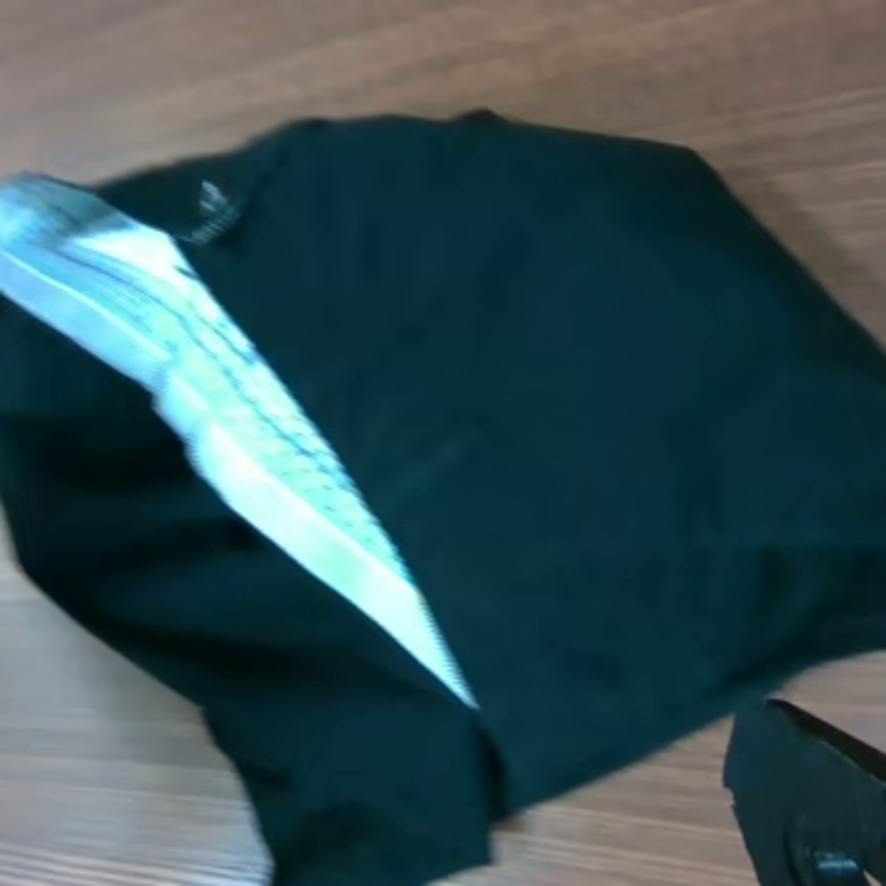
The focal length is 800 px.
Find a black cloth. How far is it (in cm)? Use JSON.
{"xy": [678, 493], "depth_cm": 27.5}
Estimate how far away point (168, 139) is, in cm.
39.1
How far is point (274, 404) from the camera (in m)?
0.332
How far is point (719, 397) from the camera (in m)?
0.273
